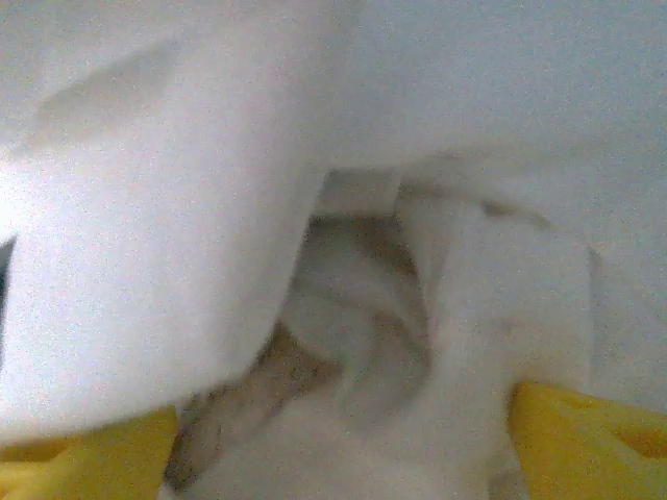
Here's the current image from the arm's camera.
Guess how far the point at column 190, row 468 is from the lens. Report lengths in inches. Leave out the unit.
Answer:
4.7
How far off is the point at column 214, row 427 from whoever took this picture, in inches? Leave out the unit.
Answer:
4.7
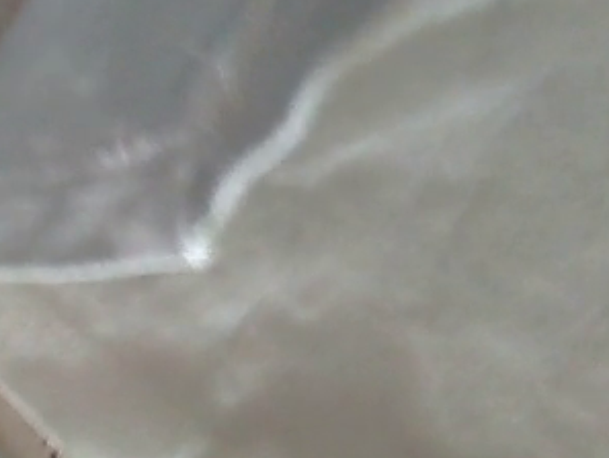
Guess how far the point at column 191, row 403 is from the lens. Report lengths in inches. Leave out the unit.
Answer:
6.0
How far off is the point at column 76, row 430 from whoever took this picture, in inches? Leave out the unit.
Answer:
6.1
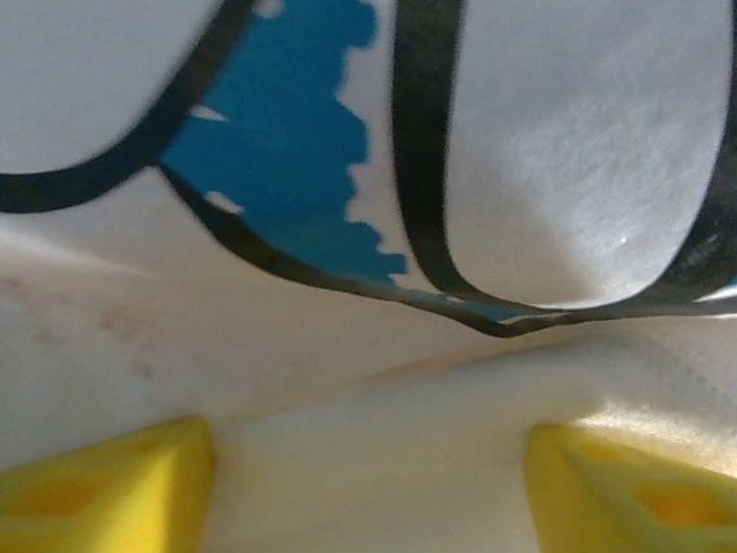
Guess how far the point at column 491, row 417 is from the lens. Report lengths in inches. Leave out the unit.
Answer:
3.7
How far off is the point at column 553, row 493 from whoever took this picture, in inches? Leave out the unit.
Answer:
3.2
